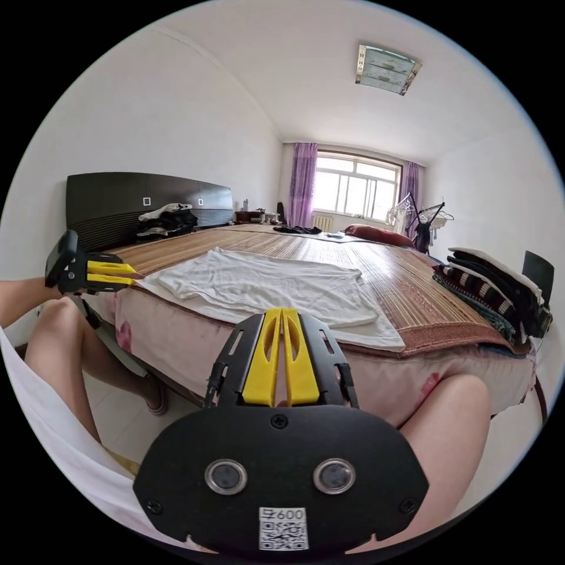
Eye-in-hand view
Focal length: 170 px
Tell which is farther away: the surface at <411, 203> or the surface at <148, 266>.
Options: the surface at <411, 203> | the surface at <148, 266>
the surface at <411, 203>
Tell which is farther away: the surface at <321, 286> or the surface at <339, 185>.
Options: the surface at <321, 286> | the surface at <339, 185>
the surface at <339, 185>
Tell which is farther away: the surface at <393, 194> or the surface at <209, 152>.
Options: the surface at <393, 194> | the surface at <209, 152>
the surface at <393, 194>
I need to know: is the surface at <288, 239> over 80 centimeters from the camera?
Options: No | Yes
Yes
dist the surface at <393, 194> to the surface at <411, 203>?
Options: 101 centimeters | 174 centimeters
174 centimeters
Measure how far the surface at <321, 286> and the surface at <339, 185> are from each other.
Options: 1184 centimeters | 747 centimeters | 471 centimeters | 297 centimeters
471 centimeters
